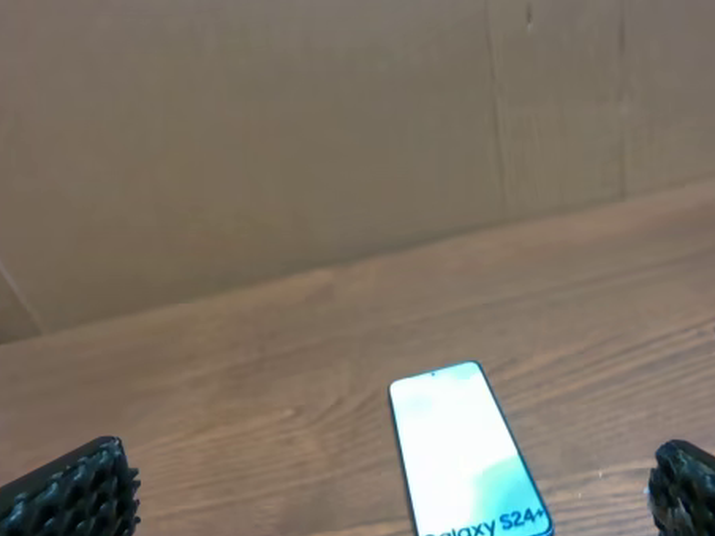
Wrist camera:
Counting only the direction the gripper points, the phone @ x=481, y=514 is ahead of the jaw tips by 0.14 m.
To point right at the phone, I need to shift 0.06 m to the right and 0.18 m down.
